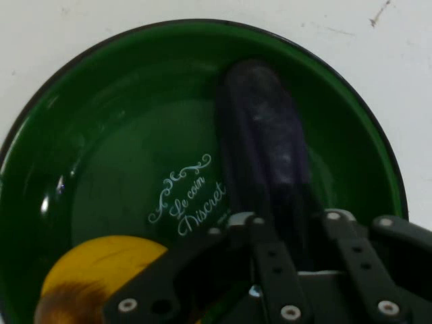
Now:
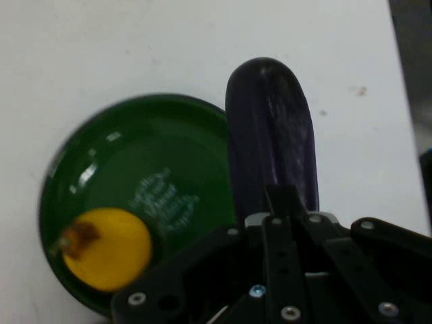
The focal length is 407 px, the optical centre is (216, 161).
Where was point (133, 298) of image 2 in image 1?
on the gripper
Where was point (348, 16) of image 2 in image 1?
out of view
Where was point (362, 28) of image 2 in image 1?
out of view
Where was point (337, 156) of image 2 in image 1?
out of view
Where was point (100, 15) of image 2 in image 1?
out of view
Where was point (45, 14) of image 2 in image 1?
out of view
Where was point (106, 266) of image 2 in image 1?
out of view
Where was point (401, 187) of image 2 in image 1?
out of view
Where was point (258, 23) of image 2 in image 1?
out of view
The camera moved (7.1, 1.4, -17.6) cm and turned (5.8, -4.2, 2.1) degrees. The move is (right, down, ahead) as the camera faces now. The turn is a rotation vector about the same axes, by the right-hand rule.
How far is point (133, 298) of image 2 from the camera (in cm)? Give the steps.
In image 1: it moves with the camera, so can't triangulate
Depth ~ 11.0 cm
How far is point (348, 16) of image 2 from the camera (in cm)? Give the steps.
In image 1: out of view, so can't triangulate
Depth ~ 46.6 cm
